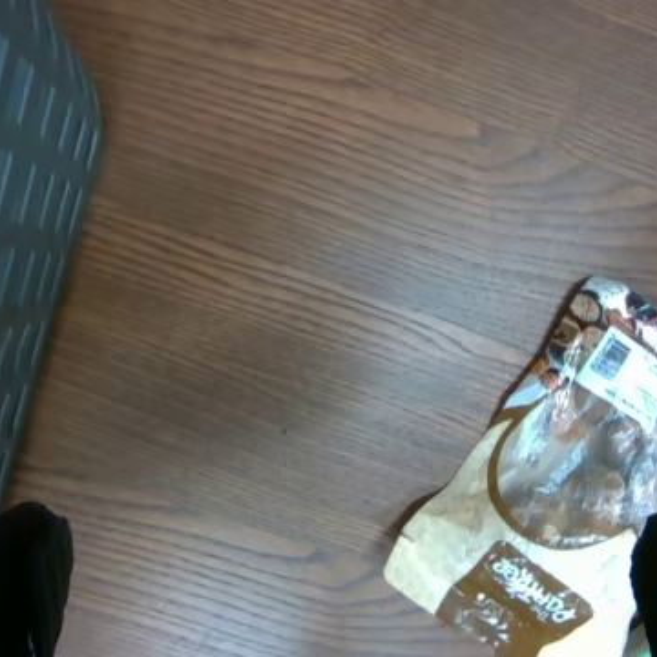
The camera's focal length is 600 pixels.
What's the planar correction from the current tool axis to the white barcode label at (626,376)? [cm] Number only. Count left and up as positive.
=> -16.3, -10.4
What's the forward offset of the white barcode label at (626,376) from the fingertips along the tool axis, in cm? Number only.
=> 22.8
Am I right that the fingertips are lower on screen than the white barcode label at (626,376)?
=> yes
